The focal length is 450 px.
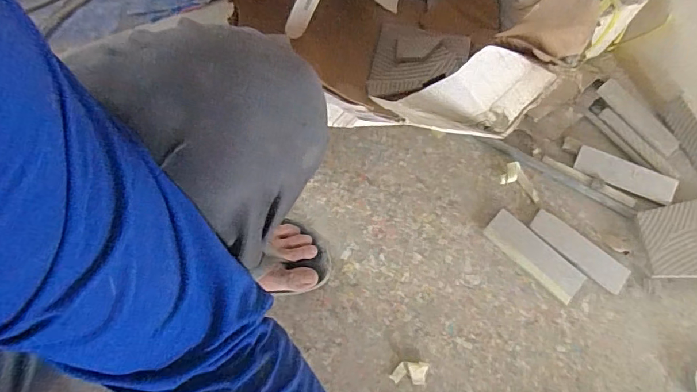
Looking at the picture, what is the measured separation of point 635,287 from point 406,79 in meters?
0.455

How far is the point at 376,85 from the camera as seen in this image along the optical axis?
0.714m

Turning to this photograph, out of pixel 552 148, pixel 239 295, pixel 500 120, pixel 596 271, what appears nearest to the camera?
pixel 239 295

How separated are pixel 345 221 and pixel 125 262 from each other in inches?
18.22

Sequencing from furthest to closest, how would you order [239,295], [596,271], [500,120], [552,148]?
[552,148], [596,271], [500,120], [239,295]

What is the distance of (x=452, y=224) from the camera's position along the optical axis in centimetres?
65.5

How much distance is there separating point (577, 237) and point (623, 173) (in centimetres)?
13.0

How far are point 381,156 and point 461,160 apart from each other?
125 millimetres

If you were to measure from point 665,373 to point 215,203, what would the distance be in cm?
63.3

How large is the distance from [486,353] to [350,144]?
14.11 inches

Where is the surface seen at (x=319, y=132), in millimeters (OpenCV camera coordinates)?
(-17, -40, 281)

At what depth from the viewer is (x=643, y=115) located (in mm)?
682

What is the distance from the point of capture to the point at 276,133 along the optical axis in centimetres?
24.5

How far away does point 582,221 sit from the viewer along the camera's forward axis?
0.649 m

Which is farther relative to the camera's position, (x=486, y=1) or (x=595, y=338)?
(x=486, y=1)

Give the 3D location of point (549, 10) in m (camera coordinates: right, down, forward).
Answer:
(0.244, -0.225, 0.514)

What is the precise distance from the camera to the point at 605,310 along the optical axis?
0.604 meters

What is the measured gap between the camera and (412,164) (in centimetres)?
68.9

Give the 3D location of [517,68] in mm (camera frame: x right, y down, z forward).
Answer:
(211, -159, 536)

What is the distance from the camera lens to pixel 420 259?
64.2 centimetres

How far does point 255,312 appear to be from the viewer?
286 millimetres

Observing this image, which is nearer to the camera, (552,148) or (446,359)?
(446,359)
